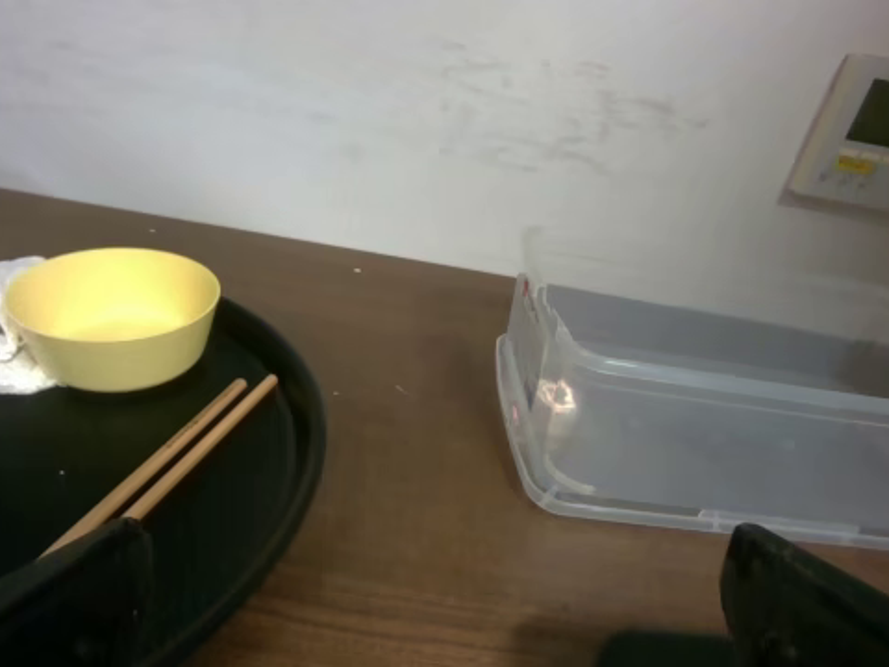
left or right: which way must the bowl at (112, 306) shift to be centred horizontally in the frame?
right
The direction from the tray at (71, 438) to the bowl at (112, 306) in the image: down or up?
up
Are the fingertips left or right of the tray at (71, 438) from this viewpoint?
right
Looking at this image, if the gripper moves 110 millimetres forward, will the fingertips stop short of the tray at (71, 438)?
yes
